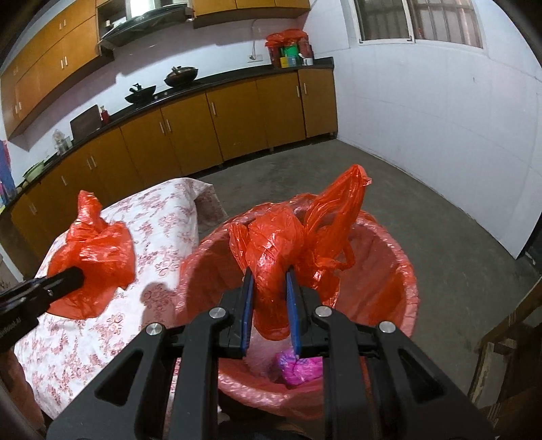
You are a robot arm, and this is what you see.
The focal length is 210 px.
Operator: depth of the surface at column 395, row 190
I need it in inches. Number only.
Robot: 45.8
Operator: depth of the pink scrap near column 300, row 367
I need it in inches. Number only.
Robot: 10.0
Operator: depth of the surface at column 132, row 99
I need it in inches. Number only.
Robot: 51.7
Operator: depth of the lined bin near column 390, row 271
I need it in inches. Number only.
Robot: 8.8
